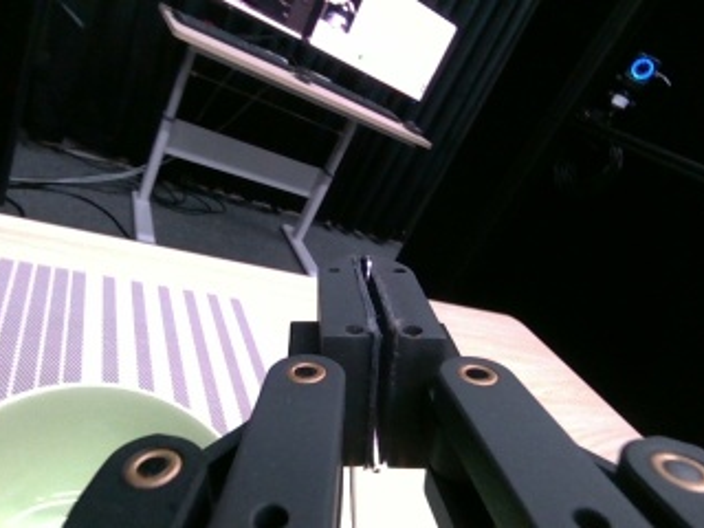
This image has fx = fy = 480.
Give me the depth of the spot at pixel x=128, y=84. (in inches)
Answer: 78.3 in.
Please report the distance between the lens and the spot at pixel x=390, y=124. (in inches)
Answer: 73.3 in.
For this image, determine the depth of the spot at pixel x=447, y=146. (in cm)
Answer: 278.7 cm.
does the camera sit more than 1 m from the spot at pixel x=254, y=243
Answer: Yes.
